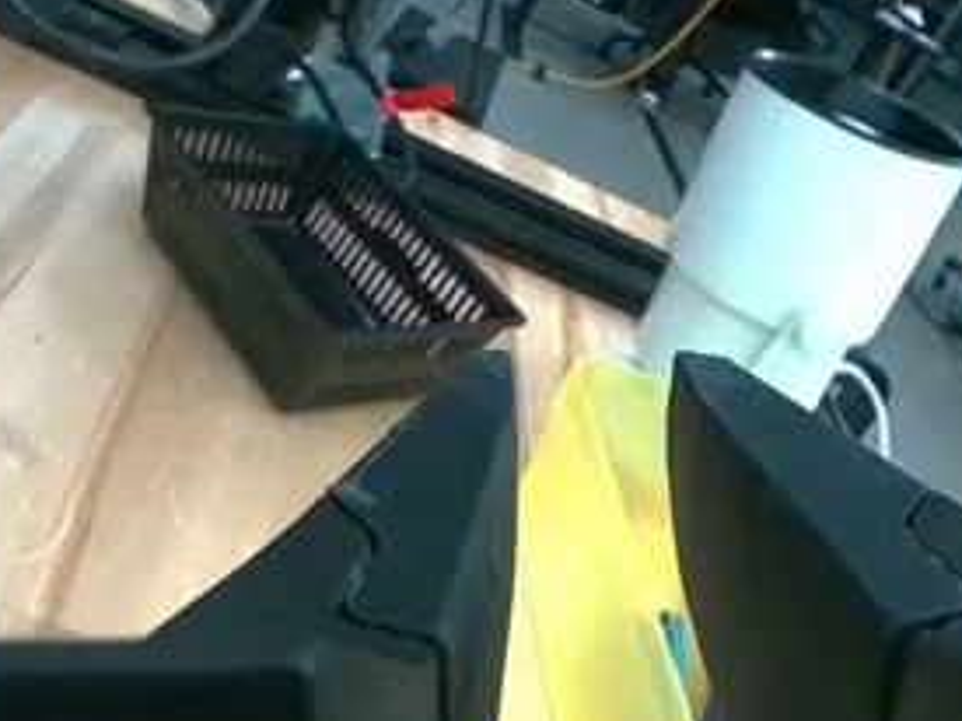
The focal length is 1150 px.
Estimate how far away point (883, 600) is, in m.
0.064
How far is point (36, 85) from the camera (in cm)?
56.3
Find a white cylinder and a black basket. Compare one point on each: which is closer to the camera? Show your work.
White cylinder: at (827, 187), depth ≈ 45.6 cm
Black basket: at (365, 299), depth ≈ 52.5 cm
Depths: 45.6 < 52.5
Answer: white cylinder
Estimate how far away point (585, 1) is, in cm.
429.1
